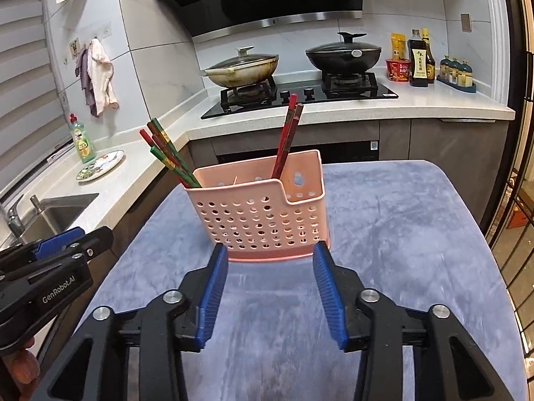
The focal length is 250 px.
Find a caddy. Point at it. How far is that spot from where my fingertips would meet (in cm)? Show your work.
Where the fingertips would meet: at (272, 256), depth ≈ 12.9 cm
Caddy: at (261, 207), depth ≈ 31.9 cm
Forward = object depth − fingertip depth = 31.9 − 12.9 = 19.0 cm
Right of the fingertips ≈ -1.3 cm
Down from the fingertips ≈ -1.2 cm
Straight-line distance = √(forward² + right² + down²) = √(19.0² + (-1.3)² + (-1.2)²) = 19.1 cm
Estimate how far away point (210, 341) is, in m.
0.27
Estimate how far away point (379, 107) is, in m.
0.71
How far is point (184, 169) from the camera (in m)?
0.32
